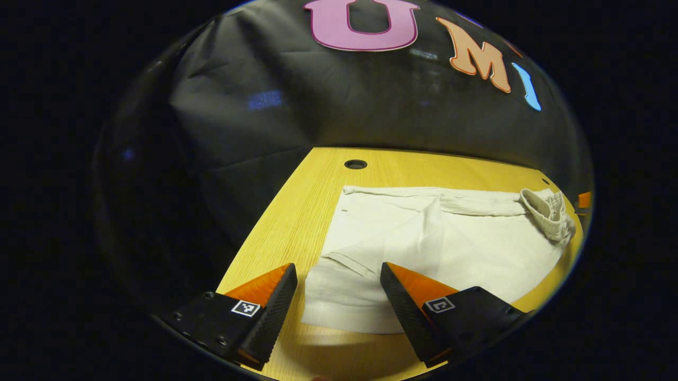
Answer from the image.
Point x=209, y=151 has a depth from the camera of 38.1 centimetres.
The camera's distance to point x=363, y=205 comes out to 24.9 centimetres.
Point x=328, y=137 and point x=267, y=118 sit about 17.5 centimetres from each other.
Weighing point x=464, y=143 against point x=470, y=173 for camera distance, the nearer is point x=470, y=173.
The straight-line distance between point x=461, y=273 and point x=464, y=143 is 48.6 centimetres.
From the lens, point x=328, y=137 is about 43.5 centimetres away.
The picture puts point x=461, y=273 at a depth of 12.7 centimetres.
